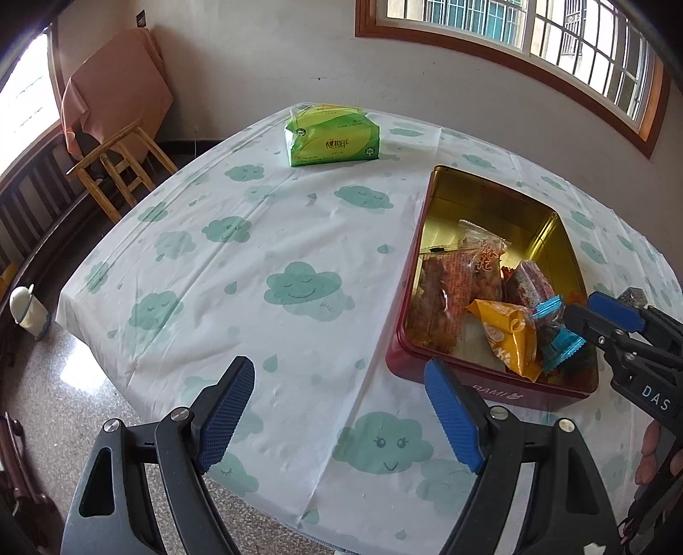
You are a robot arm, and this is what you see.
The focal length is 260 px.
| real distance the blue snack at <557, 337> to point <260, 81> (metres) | 1.697 |
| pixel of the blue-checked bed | not in this picture |
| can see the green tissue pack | yes |
